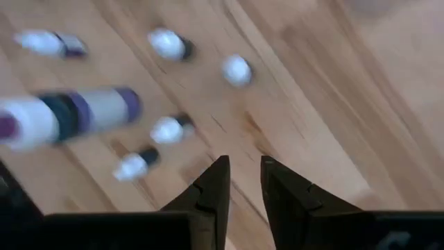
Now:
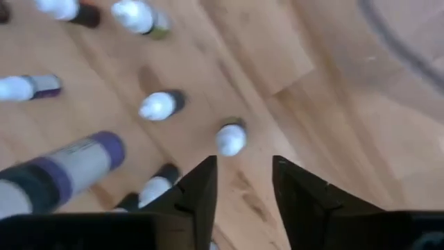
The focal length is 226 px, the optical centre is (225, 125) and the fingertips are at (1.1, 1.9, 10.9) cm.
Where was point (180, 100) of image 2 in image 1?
[189, 47]
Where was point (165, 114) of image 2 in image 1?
[175, 53]
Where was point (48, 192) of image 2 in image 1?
[72, 116]
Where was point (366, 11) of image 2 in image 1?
out of view
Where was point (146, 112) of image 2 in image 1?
[155, 49]
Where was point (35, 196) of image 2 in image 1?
[62, 117]
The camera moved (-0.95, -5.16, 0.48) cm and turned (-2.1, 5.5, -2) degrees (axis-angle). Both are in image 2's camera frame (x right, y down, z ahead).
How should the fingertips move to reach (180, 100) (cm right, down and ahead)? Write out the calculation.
Same point in image 1: (189, 47)
Lens distortion: small
Corrected for the turn = (189, 47) rotated by (2.1, -5.5, 2) degrees = (169, 34)
Parallax in y = 34 - 100 = -66 px
Pixels from centre = 34 - 125 = -91 px
Depth = (focal length × move down - pixels from centre × move ahead) / parallax = (226 × (-5.16) - (-91) × 0.48) / (-66) = (-1166.16 - (-43.68)) / (-66) = -1122.48 / (-66) = 17.0 cm
Right of the camera = (x - centre x) × depth / focal length = (180 - 225) × 17.0 / 226 = -3.4 cm
Down from the camera = (y - centre y) × depth / focal length = (100 - 125) × 17.0 / 226 = -1.9 cm
Offset = (right, down, depth) - fingertips = (-3.4, -1.9, 17.0) - (1.1, 1.9, 10.9) = (-4.5, -3.8, 6.1) cm
Between the fingers? no
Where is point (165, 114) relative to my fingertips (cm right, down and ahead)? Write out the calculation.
Same point in image 1: (175, 53)
Lens distortion: small
Corrected for the turn = (175, 53) rotated by (2.1, -5.5, 2) degrees = (154, 40)
Parallax in y = 40 - 114 = -74 px
Pixels from centre = 40 - 125 = -85 px
Depth = (focal length × move down - pixels from centre × move ahead) / parallax = (226 × (-5.16) - (-85) × 0.48) / (-74) = (-1166.16 - (-40.8)) / (-74) = -1125.36 / (-74) = 15.2 cm
Right of the camera = (x - centre x) × depth / focal length = (165 - 225) × 15.2 / 226 = -4.0 cm
Down from the camera = (y - centre y) × depth / focal length = (114 - 125) × 15.2 / 226 = -0.7 cm
Offset = (right, down, depth) - fingertips = (-4.0, -0.7, 15.2) - (1.1, 1.9, 10.9) = (-5.1, -2.6, 4.3) cm
Between the fingers? no
